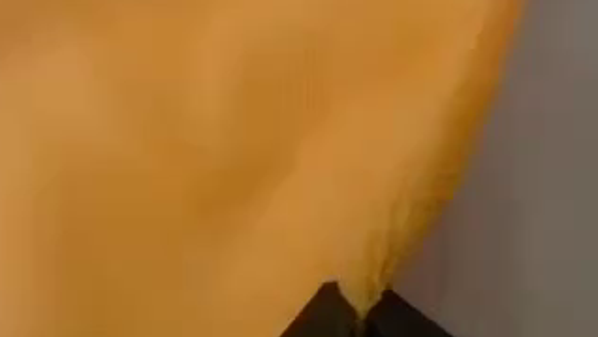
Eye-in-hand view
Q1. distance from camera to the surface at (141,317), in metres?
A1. 0.147 m from the camera.

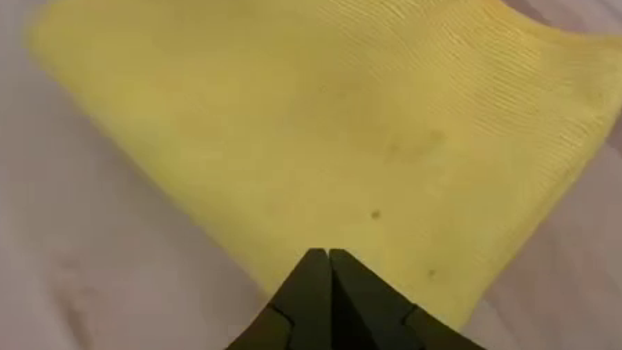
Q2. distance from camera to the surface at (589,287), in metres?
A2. 0.168 m from the camera.

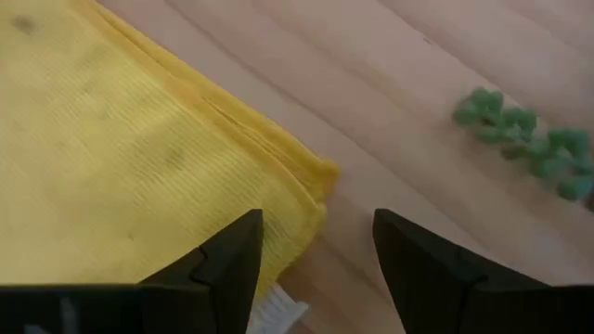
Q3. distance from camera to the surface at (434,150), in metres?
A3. 0.116 m from the camera.

